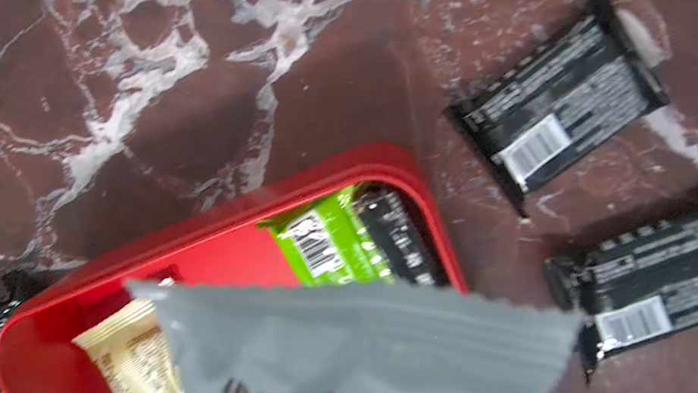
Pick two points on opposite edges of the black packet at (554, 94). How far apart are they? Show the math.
Actual size ≈ 4.5 cm
Edges: (526, 59), (596, 147)
Size in the image = √((596 - 526)² + (147 - 59)²) = 112 px
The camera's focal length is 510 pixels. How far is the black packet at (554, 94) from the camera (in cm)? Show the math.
Distance from the camera = focal length · actual size / size in the image = 510 · 4.5 / 112 = 20.5 cm
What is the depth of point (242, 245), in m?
0.24
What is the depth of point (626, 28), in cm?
21.7
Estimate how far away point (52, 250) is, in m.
0.26
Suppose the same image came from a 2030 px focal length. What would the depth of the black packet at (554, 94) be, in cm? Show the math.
Distance from the camera = focal length · actual size / size in the image = 2030 · 4.5 / 112 = 81.6 cm
